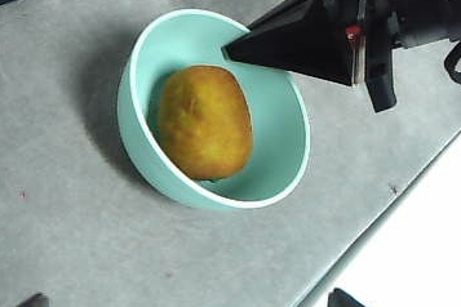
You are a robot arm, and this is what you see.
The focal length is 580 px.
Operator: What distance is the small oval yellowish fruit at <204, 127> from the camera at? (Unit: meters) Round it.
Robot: 0.33
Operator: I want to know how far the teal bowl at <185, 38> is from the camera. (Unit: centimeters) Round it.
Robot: 35
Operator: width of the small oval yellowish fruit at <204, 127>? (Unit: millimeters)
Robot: 55
